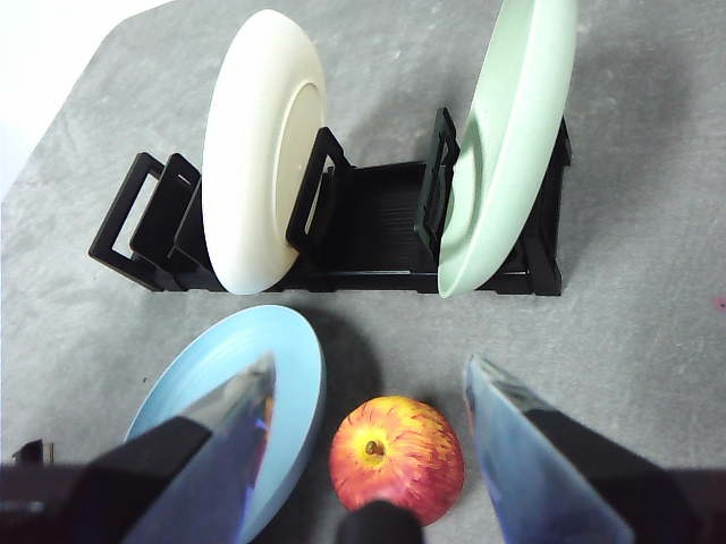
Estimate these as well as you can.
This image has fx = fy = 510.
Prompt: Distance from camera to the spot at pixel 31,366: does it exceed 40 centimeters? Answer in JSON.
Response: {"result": true}

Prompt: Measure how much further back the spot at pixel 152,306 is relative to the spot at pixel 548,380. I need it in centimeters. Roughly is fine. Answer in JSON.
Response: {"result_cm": 20}

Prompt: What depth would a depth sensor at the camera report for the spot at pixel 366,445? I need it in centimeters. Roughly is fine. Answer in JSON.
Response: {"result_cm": 28}

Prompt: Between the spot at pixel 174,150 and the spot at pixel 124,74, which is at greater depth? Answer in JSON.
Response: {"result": "spot at pixel 124,74"}

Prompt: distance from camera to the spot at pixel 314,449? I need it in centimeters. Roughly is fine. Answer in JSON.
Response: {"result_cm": 36}

